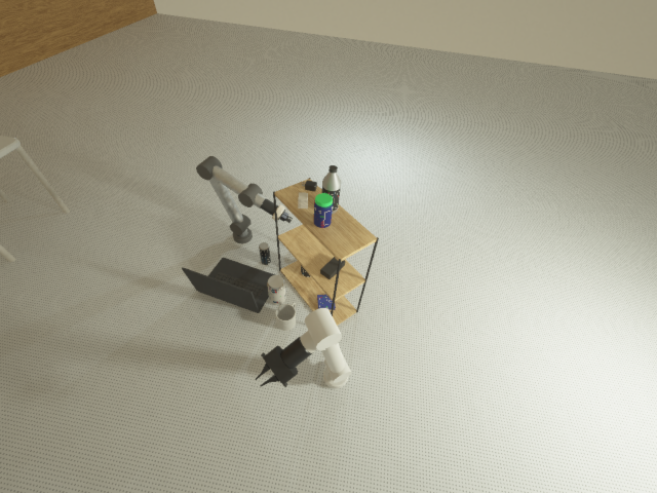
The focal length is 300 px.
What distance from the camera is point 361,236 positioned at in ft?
3.62

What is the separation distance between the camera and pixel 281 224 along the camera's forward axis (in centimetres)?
187.0

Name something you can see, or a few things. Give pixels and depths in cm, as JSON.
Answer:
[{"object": "mug", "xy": [285, 314], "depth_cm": 146.0}, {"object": "bottle", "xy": [332, 186], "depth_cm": 107.7}, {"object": "jar", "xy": [276, 290], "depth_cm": 139.6}]

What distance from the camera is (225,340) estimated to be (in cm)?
135.9

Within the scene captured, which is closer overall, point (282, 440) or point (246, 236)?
point (282, 440)

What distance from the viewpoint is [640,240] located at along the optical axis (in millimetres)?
2002

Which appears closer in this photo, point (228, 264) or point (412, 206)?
point (228, 264)

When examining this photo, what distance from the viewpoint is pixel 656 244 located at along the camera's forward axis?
1987mm

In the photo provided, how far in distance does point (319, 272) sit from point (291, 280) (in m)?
0.32

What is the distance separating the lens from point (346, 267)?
133.5 cm

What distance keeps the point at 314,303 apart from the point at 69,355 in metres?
1.05

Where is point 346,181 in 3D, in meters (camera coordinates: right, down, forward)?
(0.131, -0.474, 2.210)

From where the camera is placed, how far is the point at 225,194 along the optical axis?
5.071ft

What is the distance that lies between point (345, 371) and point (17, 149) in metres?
1.88

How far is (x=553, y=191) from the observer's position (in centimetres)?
230.8

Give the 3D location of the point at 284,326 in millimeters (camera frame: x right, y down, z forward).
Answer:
(-198, 360, 1376)

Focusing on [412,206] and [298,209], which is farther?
[412,206]

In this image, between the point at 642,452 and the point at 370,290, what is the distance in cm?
122.3
